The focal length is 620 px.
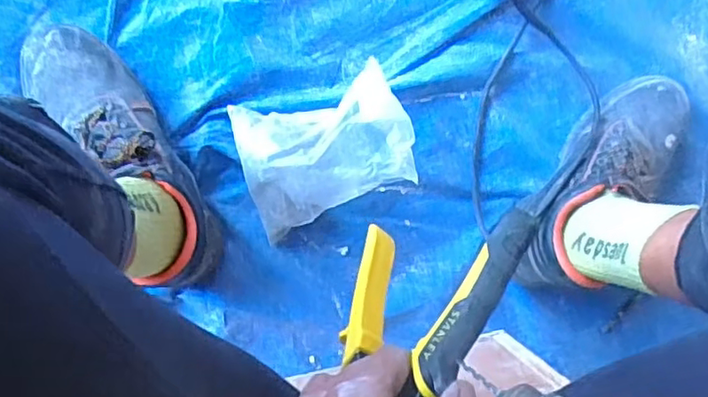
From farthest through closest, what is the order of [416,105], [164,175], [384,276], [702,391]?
[416,105], [164,175], [384,276], [702,391]

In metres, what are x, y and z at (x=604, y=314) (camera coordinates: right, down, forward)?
(0.299, 0.138, 0.737)

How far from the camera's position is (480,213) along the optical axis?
69.2cm

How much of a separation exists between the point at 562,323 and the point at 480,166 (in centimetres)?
21.2

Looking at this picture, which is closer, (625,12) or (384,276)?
(384,276)

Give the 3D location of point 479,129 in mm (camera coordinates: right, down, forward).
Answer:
(140, -77, 692)

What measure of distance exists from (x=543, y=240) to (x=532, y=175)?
126 millimetres

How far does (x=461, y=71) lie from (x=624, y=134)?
0.183m

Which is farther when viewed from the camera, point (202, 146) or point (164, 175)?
point (202, 146)

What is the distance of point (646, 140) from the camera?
2.180ft

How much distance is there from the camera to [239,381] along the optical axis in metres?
0.328

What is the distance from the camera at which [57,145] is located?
11.53 inches

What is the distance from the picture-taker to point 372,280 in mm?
415

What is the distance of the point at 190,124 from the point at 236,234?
0.408ft

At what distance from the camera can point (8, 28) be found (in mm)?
598

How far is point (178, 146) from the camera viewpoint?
0.640m

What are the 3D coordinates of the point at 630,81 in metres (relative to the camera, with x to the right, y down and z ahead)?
(0.310, -0.131, 0.694)

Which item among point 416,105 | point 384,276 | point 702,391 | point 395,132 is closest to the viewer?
point 702,391

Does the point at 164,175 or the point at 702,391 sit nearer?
the point at 702,391

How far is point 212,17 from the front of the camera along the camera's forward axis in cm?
62.7

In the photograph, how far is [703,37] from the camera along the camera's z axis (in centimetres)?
72.3

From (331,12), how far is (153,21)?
0.182 metres

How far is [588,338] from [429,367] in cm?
47.8
